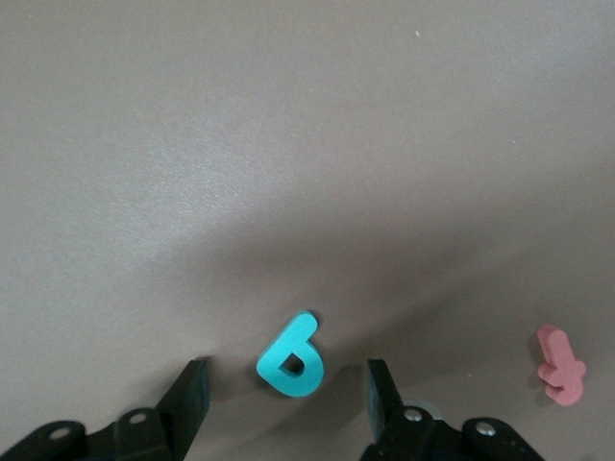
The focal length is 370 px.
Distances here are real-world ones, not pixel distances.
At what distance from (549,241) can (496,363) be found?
6.0 centimetres

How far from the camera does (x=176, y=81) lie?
0.151 meters

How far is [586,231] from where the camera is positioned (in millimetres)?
167

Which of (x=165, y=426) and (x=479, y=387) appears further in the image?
(x=479, y=387)

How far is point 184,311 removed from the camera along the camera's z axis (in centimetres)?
15.4

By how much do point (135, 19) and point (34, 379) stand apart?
0.152 m

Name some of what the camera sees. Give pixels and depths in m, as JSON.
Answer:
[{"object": "teal letter", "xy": [291, 356], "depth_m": 0.156}]

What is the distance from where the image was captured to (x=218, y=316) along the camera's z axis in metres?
0.155

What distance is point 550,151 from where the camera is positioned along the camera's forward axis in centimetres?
16.5

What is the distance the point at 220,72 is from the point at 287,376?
0.419ft

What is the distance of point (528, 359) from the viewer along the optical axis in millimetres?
166

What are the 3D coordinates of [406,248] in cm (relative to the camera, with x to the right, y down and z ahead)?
(4.2, 0.6, 16.0)

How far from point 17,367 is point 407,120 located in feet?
0.624

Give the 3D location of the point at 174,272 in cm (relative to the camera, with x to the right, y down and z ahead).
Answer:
(-5.6, 1.5, 15.3)

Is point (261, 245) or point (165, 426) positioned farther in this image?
point (261, 245)

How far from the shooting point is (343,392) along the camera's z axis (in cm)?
16.0

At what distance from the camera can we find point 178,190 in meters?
0.152
